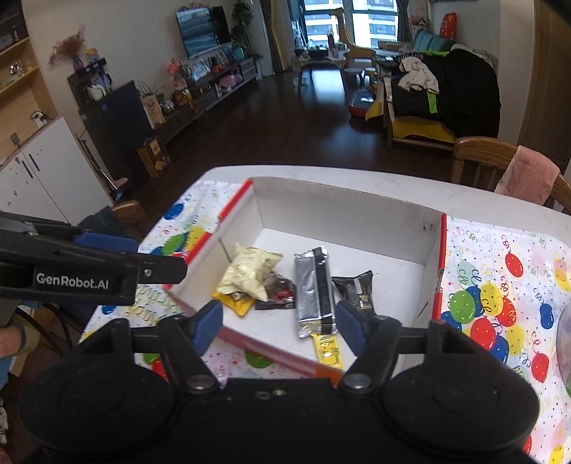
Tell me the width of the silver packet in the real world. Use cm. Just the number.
4.4
